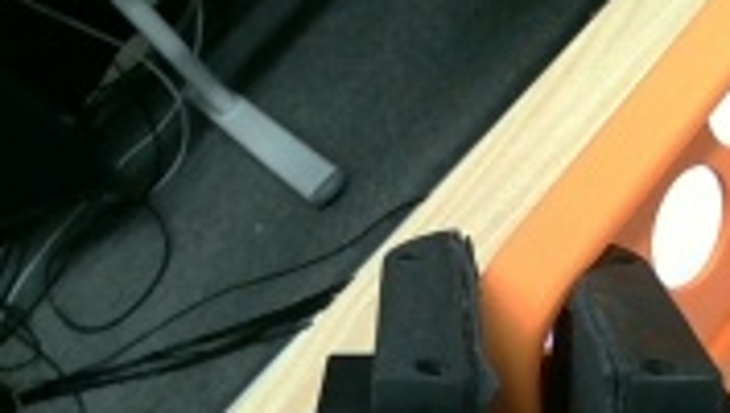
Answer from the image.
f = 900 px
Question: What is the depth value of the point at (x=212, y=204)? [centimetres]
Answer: 159.9 centimetres

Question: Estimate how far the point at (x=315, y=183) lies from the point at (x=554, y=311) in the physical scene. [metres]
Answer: 1.343 metres

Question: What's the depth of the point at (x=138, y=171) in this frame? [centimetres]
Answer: 178.0 centimetres

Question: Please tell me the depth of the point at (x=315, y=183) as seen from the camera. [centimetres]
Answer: 143.7 centimetres

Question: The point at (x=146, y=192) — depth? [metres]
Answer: 1.728 metres

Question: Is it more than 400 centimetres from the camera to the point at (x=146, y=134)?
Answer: no

